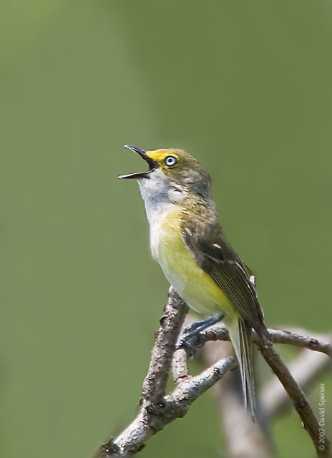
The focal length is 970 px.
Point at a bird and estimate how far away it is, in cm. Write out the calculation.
Pixel: (199, 252)
Opposite edges: (152, 151), (253, 417)
Apparent size = √((253 - 152)² + (417 - 151)²) = 285 px
Actual size ≈ 11.0 cm
Distance = focal length · actual size / apparent size = 970 · 11.0 / 285 = 37.4 cm
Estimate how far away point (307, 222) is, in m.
0.375
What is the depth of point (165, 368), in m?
0.325
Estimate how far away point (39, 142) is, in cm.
38.5
